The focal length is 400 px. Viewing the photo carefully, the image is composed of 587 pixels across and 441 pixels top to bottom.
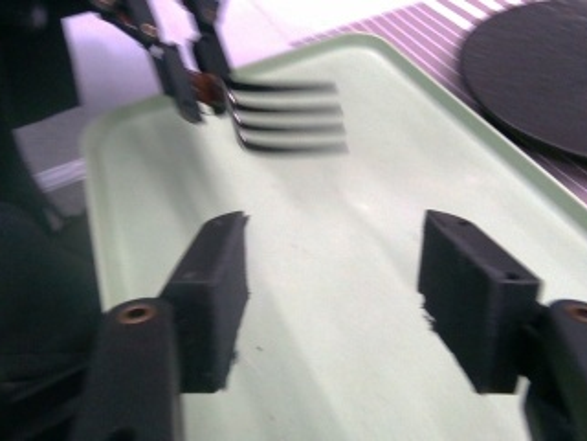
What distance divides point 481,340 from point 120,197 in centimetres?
26.0

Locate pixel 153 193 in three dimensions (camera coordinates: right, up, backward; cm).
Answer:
(-9.7, 1.8, -27.8)

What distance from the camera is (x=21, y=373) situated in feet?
0.62

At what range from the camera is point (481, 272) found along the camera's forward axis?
0.07 meters

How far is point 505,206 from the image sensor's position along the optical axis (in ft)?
0.79

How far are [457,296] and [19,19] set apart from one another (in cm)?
39.2

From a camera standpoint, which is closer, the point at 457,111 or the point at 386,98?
the point at 457,111

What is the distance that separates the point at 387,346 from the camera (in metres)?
0.20

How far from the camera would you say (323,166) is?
0.28 meters

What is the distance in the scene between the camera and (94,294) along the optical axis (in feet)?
0.81

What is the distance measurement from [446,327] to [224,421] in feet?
0.45

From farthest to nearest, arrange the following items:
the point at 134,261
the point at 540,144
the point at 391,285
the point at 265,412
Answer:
1. the point at 540,144
2. the point at 134,261
3. the point at 391,285
4. the point at 265,412

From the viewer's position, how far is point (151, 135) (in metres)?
0.32

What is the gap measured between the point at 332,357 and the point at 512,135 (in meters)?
0.20

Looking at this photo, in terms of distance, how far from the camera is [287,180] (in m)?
0.27

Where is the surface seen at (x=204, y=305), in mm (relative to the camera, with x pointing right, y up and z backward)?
(-16, -16, -74)

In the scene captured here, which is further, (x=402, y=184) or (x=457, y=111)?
(x=457, y=111)

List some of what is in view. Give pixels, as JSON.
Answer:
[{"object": "tines", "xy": [287, 114]}]
